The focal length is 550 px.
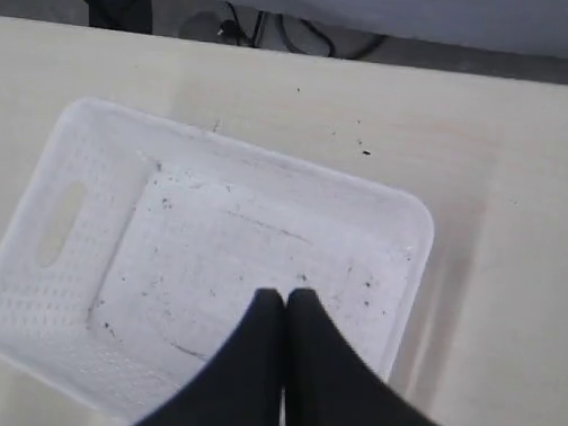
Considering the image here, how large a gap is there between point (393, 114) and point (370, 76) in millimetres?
32

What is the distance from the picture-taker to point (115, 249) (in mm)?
379

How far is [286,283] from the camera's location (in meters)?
0.347

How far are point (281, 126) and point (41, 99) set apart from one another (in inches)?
7.91

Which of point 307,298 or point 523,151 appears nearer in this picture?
point 307,298

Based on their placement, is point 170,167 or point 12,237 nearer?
point 12,237

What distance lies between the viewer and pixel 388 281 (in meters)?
0.333

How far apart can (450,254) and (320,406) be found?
27.8 cm

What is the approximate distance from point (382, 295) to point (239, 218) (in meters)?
0.103

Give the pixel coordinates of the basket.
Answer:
(67, 223)

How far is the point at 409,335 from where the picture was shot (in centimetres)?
33.1

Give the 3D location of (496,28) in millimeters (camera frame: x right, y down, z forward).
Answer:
(203, -177, 534)

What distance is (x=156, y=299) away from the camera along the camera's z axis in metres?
0.366

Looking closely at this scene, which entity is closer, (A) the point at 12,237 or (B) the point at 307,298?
(B) the point at 307,298

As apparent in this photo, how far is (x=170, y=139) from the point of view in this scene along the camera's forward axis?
0.318 m

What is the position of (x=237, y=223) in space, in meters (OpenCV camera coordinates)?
(-0.031, 0.007, 0.362)

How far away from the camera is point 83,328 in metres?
0.371

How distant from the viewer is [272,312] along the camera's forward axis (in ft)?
0.339
